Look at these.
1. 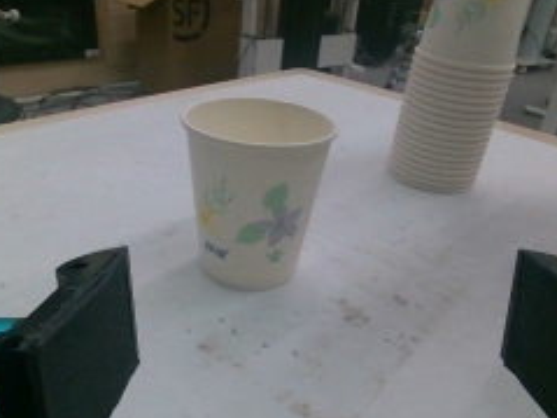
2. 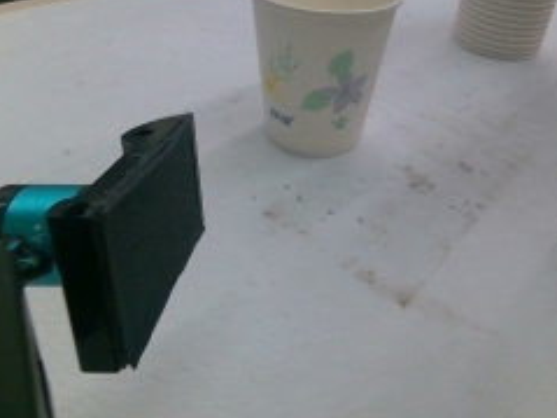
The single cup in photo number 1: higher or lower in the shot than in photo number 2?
lower

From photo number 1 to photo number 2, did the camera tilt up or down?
down

